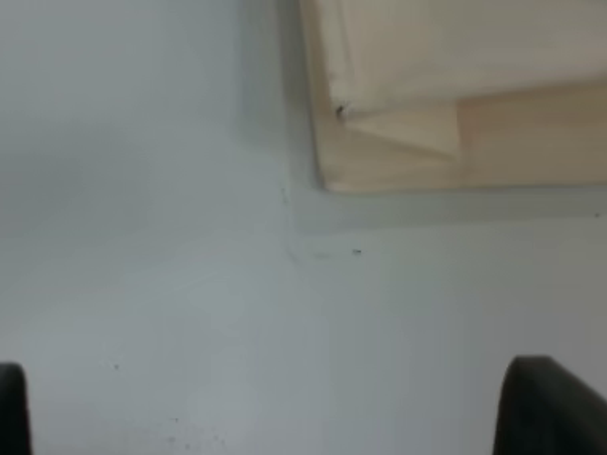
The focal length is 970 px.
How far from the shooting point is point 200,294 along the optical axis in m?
0.384

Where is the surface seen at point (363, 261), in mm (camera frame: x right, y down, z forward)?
(24, 13, 396)

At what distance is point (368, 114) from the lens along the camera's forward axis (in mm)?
389

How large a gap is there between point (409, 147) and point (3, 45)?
0.623 ft

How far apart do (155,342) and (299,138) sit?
11.1 centimetres

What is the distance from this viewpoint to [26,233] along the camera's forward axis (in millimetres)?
391

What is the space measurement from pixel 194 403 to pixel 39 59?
177mm

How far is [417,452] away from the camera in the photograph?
361 mm

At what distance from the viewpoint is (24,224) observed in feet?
1.291

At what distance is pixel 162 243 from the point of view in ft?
1.290

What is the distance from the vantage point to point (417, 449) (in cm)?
36.1

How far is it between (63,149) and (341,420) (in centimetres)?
16.4

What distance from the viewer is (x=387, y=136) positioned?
396 millimetres

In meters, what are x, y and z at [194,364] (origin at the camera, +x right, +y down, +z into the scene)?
(-0.042, 0.052, 0.370)

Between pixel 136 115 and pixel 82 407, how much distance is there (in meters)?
0.132

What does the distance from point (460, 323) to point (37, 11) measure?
23.9 centimetres

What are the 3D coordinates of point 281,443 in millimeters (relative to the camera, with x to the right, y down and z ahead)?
(-8, 78, 358)

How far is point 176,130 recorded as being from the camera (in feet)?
1.375
